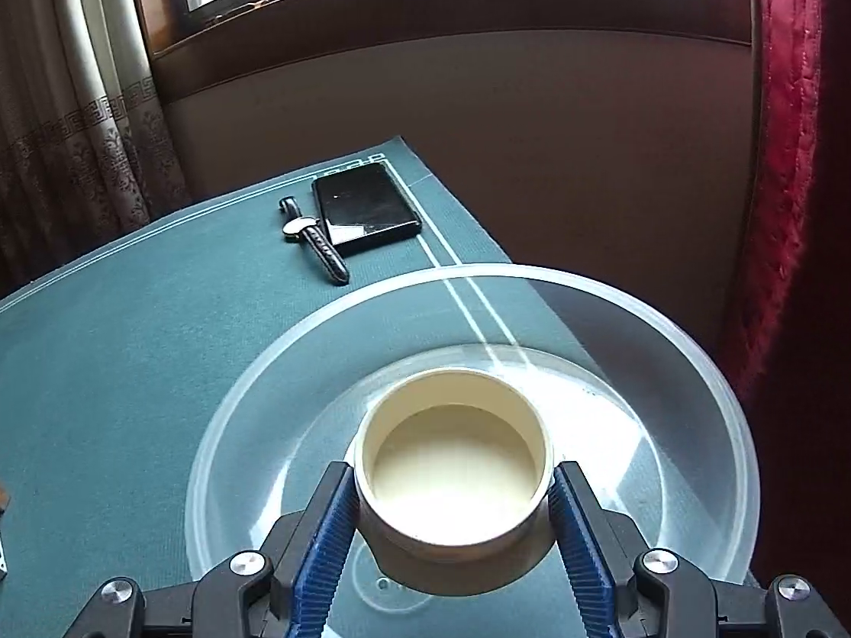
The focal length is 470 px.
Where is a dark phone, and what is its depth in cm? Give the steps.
Pixel: (363, 211)
Edge pixels: (321, 218), (403, 196)
Span in the image = sqrt((403 - 321)**2 + (218 - 196)**2) = 85 px
True span ~ 7.3 cm
Distance = focal length * true span / span in the image = 470 * 7.3 / 85 = 40.4 cm
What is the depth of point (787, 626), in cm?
5.4
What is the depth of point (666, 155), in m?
0.549
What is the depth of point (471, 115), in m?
0.604
